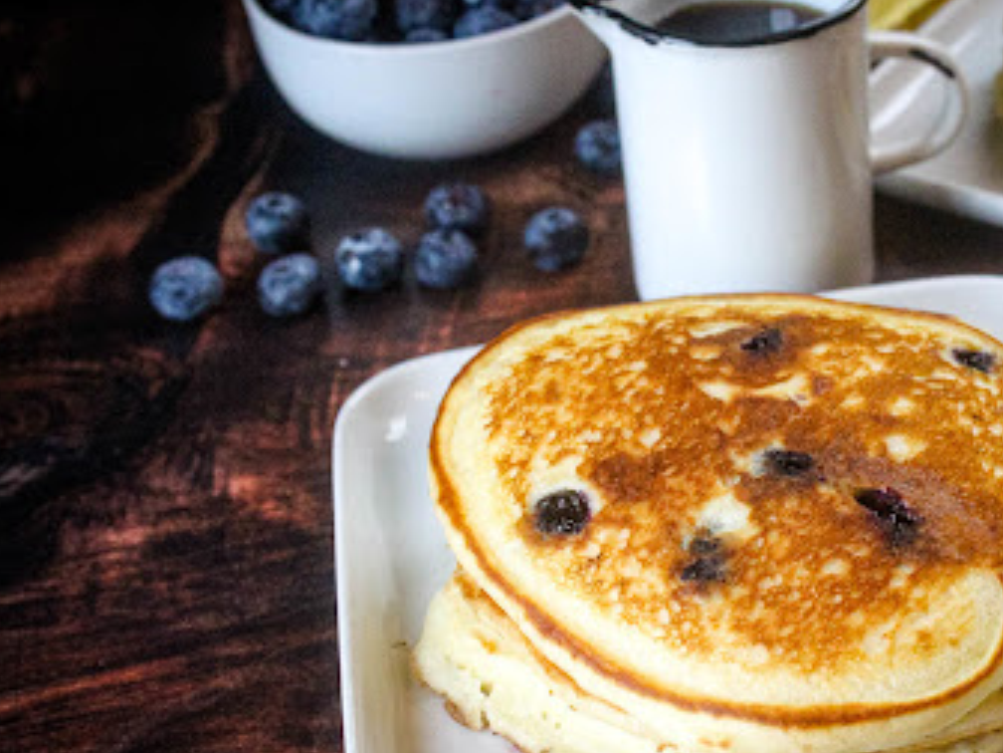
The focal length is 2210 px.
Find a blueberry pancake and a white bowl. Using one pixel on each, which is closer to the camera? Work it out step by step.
Blueberry pancake: at (762, 542), depth ~ 40.2 cm
White bowl: at (434, 82), depth ~ 57.3 cm
Depths: 40.2 < 57.3
Answer: blueberry pancake
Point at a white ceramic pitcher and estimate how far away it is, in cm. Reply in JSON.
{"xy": [753, 115], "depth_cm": 48.2}
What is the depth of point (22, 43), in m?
0.690
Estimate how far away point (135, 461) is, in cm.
50.9
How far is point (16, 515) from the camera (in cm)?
49.5
